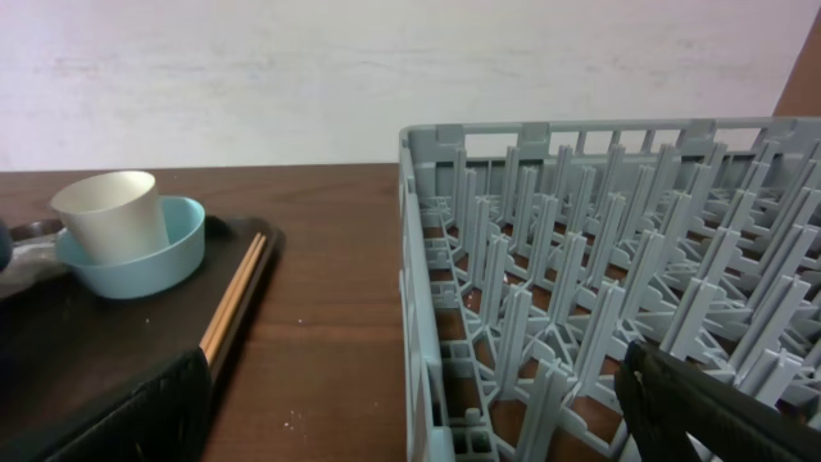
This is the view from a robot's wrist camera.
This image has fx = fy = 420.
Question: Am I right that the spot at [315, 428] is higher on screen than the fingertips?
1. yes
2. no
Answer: 2.

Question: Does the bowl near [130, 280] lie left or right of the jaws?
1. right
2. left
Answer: 2.

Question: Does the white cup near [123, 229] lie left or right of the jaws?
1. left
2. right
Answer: 1.

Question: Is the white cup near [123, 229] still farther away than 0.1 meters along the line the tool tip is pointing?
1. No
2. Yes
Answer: 2.

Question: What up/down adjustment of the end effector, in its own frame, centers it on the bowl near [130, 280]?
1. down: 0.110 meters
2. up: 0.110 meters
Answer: 1.

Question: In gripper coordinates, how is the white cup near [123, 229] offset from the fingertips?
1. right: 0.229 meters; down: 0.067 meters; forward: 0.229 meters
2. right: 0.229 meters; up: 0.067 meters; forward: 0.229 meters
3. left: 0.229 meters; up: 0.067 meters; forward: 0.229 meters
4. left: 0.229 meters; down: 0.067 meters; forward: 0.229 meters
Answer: 4.

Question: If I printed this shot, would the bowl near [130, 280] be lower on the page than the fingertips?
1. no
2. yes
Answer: 1.

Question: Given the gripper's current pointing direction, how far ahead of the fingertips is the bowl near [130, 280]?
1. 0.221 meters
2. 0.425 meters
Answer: 1.

